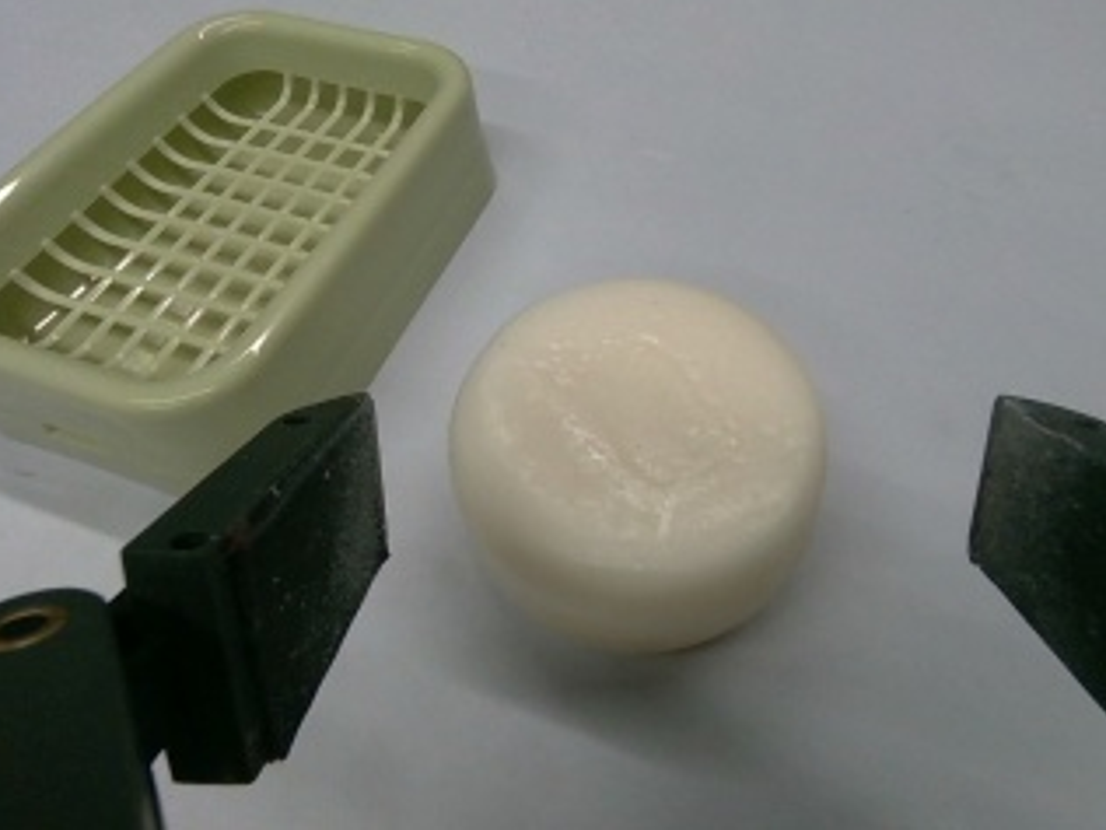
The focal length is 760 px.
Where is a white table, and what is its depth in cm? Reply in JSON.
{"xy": [1009, 183], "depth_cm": 21.1}
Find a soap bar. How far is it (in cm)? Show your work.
Position in the image: (638, 464)
Edge pixels: (449, 465), (824, 465)
Span in the image = 824 - 449 = 375 px
Physical span ≈ 6.1 cm
Depth = focal length × physical span / span in the image = 760 × 6.1 / 375 = 12.4 cm
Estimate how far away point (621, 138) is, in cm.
22.2
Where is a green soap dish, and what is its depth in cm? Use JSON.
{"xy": [197, 229], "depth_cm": 17.9}
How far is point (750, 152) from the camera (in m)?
0.219
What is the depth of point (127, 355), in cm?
16.2
